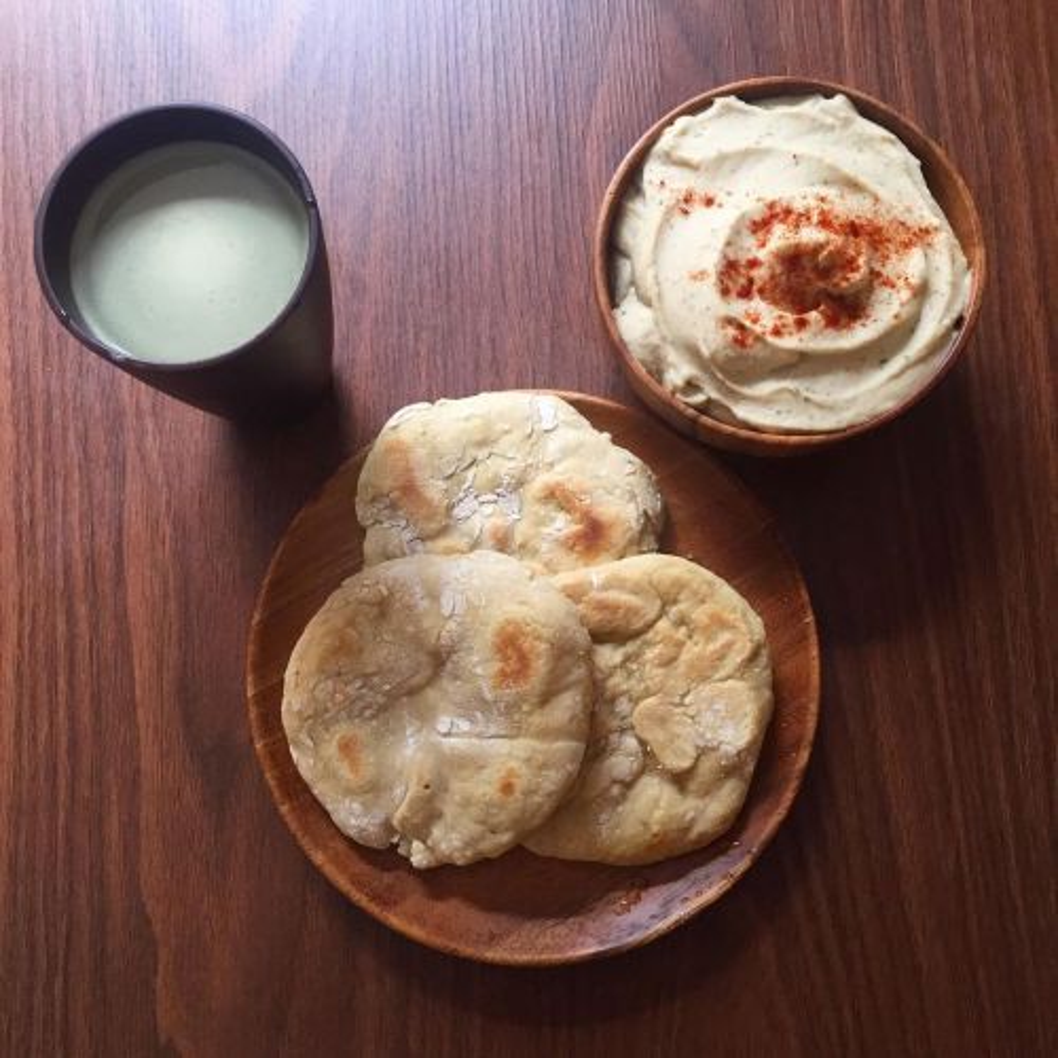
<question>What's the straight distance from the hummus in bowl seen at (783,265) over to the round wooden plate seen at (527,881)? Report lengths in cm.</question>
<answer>22.7 cm.</answer>
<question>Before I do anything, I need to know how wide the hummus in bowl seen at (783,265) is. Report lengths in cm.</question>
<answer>12.2 cm.</answer>
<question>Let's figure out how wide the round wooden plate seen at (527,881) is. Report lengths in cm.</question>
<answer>19.5 cm.</answer>
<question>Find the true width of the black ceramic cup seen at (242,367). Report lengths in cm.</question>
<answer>8.7 cm.</answer>
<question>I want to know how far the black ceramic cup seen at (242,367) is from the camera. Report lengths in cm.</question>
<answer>55.5 cm.</answer>
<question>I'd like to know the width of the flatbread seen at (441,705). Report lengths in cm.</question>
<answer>10.6 cm.</answer>
